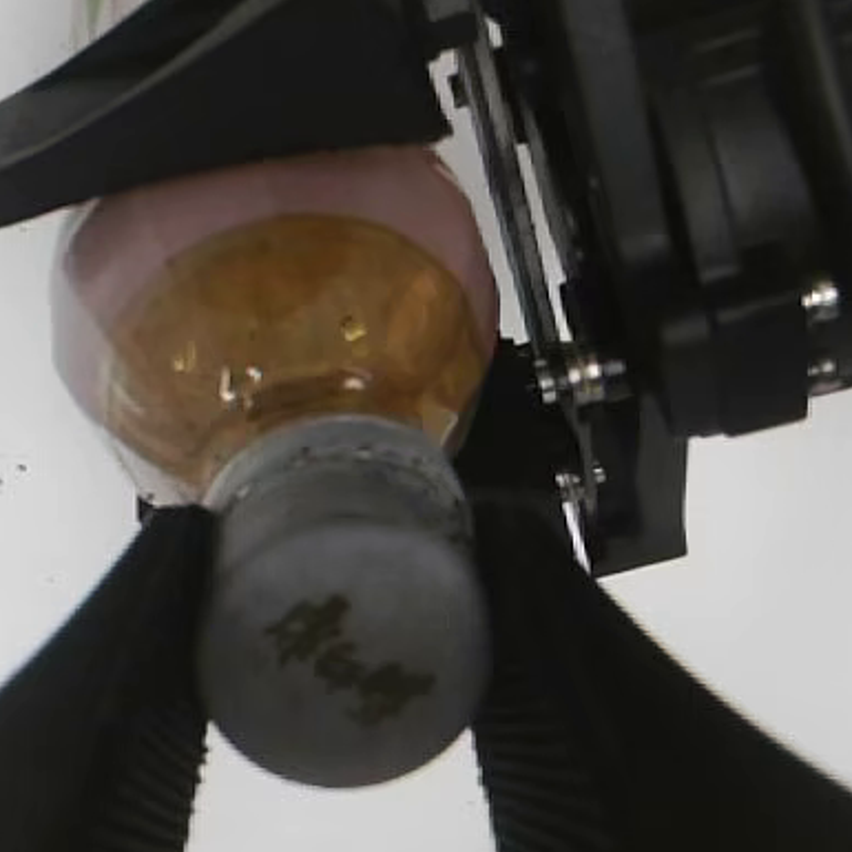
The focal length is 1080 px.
Operator: Considering the location of the bottle at pixel (275, 324), what displacement along the camera's left/right, up/down and forward/back would the grey cap at pixel (344, 634) need to reach it? Report lengths in m.
Robot: Left: 0.008 metres / up: 0.030 metres / forward: 0.025 metres.
Operator: Is the grey cap at pixel (344, 634) too wide to fit in a gripper that opens to 0.04 metres?
Robot: No.
